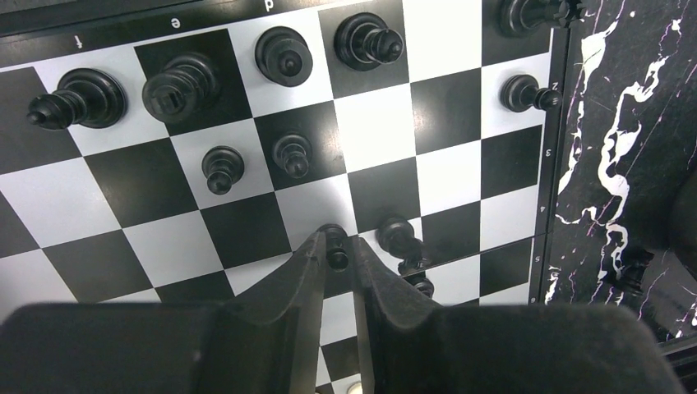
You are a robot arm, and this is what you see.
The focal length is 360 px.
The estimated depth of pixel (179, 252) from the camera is 15cm.
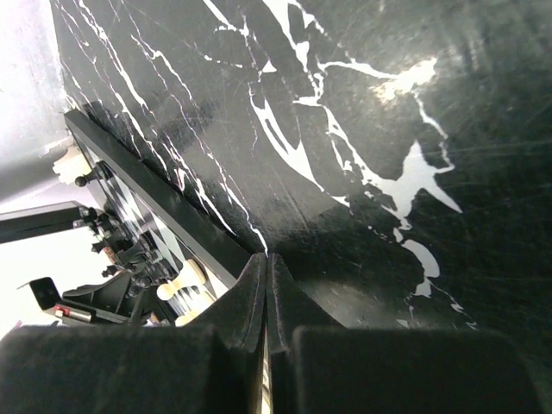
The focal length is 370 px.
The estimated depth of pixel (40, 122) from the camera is 41cm.
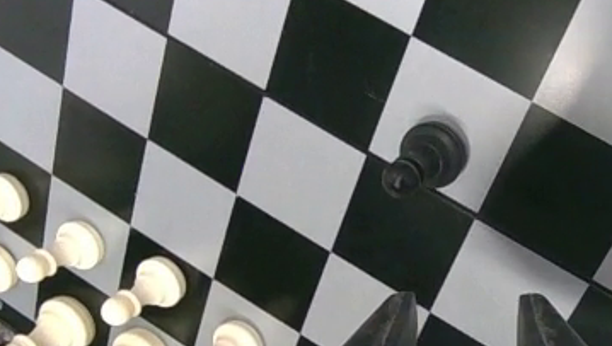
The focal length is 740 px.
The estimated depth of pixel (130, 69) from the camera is 22cm.
